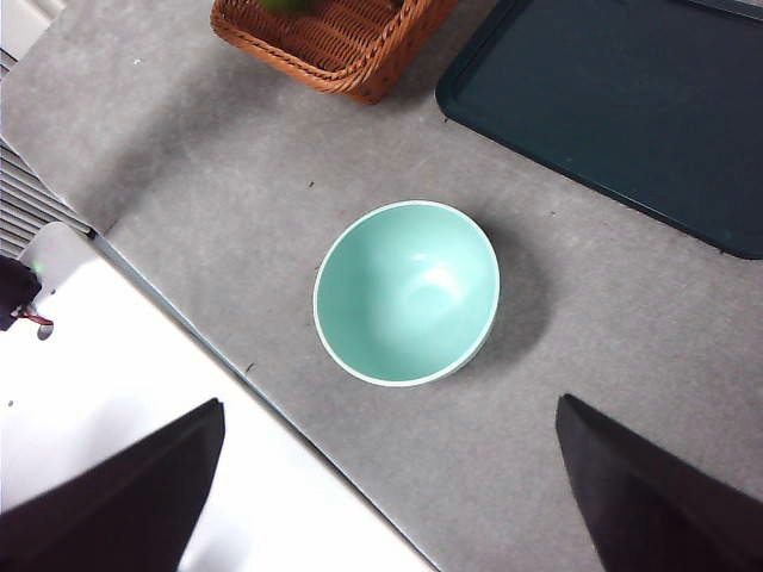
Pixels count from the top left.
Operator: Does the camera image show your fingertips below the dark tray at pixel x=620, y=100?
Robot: yes
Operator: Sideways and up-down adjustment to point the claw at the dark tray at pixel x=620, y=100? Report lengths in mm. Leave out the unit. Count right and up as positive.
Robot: [162, 55]
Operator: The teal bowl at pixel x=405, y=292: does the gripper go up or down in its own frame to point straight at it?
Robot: down
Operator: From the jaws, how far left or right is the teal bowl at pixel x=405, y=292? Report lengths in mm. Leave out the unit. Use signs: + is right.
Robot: 10
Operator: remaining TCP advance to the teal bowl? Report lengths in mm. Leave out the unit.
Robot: 255
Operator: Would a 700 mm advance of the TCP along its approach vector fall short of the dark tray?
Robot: no
